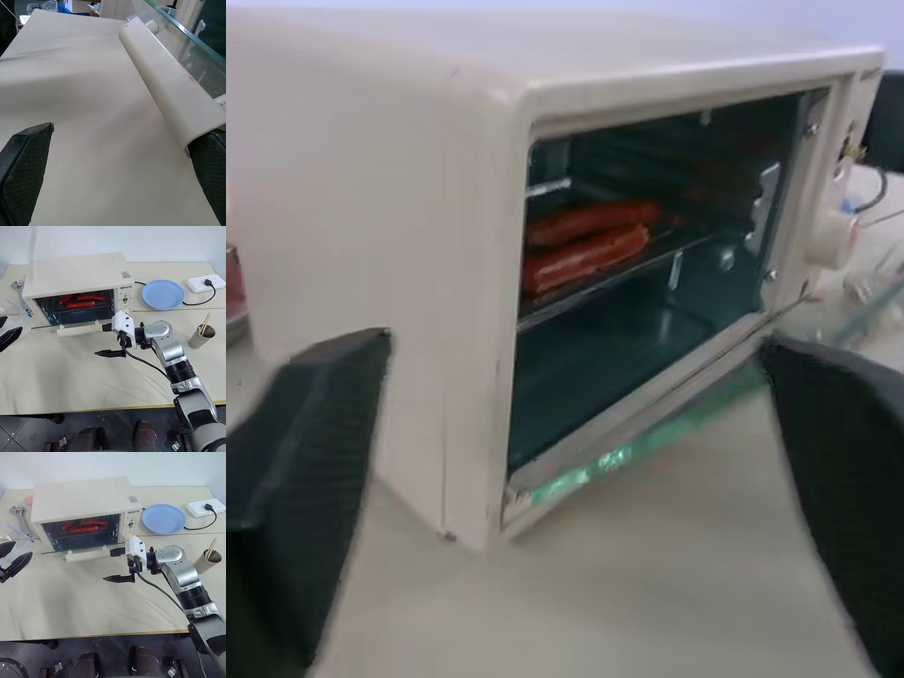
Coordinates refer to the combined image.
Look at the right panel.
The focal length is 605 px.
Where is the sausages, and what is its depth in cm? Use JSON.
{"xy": [588, 244], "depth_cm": 34.1}
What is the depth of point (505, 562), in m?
0.270
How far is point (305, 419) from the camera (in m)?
0.068
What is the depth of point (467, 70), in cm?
16.1
